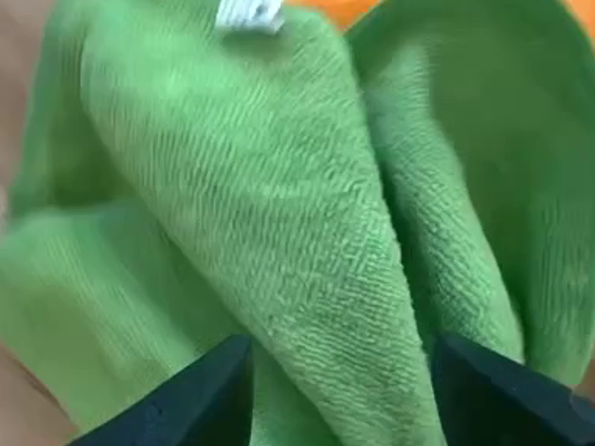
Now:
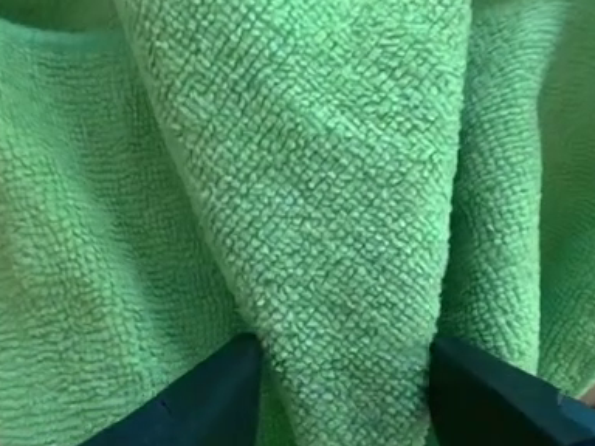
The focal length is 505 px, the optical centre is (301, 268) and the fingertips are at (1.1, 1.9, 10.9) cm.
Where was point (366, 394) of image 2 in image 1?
[369, 372]
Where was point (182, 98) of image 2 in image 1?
[178, 216]
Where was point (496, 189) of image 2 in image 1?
[420, 193]
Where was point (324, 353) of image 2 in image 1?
[328, 355]
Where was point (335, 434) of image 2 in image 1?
[358, 414]
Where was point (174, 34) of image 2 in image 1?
[162, 178]
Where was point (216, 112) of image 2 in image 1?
[200, 216]
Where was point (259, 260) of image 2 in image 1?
[259, 304]
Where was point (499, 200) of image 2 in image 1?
[424, 199]
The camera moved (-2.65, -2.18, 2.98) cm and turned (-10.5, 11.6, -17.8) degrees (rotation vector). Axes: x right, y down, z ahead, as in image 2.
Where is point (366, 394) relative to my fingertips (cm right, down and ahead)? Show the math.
Match in image 1: (369, 372)
Lens distortion: small
Without the rotation = (369, 372) rotated by (10.5, -11.6, 17.8) degrees = (247, 279)
Shift in x = 247 - 366 = -119 px
Pixels from centre = 247 - 301 = -54 px
Depth = (focal length * move right - pixels from centre * move ahead) / shift = (505 * (-2.65) - (-54) * 2.98) / (-119) = (-1338.25 - (-160.92)) / (-119) = -1177.33 / (-119) = 9.9 cm
Right of the camera = (x - centre x) * depth / focal length = (366 - 301) * 9.9 / 505 = 1.3 cm
Down from the camera = (y - centre y) * depth / focal length = (394 - 268) * 9.9 / 505 = 2.5 cm
From the fingertips = (right, down, depth) - fingertips = (1.3, 2.5, 9.9) - (1.1, 1.9, 10.9) = (0.2, 0.6, -1.0) cm
Between the fingers? yes
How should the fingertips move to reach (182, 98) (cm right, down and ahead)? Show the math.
Match in image 1: (178, 216)
Lens distortion: small
Without the rotation = (178, 216) rotated by (10.5, -11.6, 17.8) degrees = (96, 56)
Shift in x = 96 - 182 = -86 px
Pixels from centre = 96 - 301 = -205 px
Depth = (focal length * move right - pixels from centre * move ahead) / shift = (505 * (-2.65) - (-205) * 2.98) / (-86) = (-1338.25 - (-610.9)) / (-86) = -727.35 / (-86) = 8.5 cm
Right of the camera = (x - centre x) * depth / focal length = (182 - 301) * 8.5 / 505 = -2.0 cm
Down from the camera = (y - centre y) * depth / focal length = (98 - 268) * 8.5 / 505 = -2.9 cm
From the fingertips = (right, down, depth) - fingertips = (-2.0, -2.9, 8.5) - (1.1, 1.9, 10.9) = (-3.1, -4.8, -2.4) cm
Between the fingers? no
